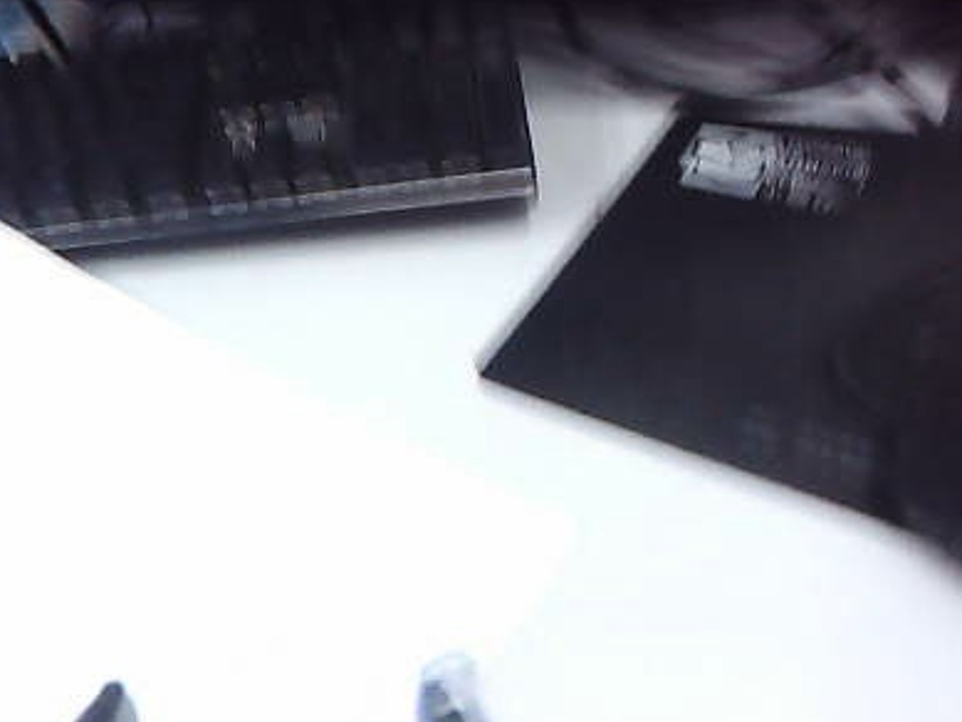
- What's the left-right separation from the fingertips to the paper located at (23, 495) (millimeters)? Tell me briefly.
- Estimate: 119 mm to the left.
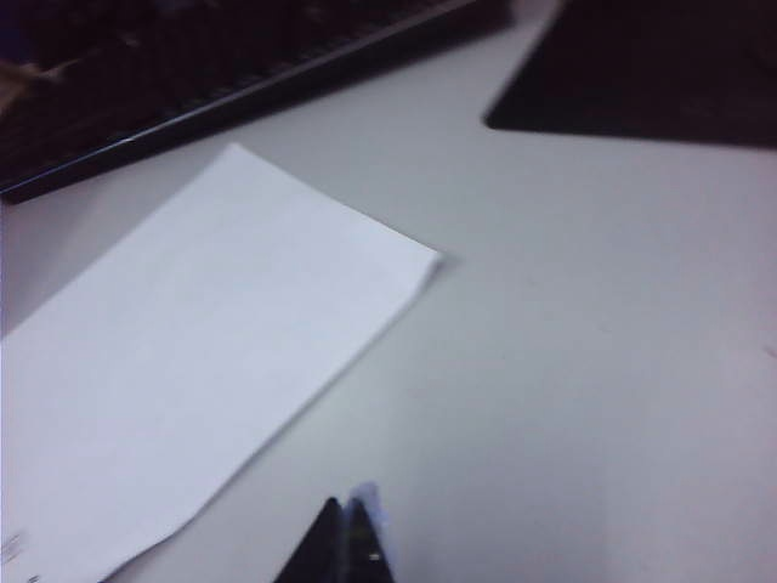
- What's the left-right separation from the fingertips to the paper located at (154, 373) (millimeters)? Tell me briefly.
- Estimate: 109 mm to the left.
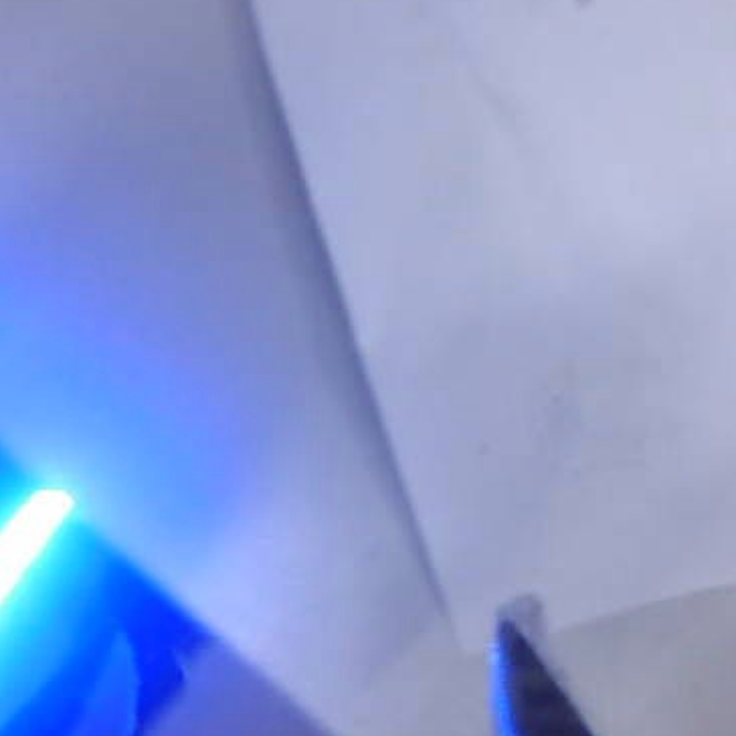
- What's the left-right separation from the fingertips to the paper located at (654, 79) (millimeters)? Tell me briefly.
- Estimate: 42 mm to the right.
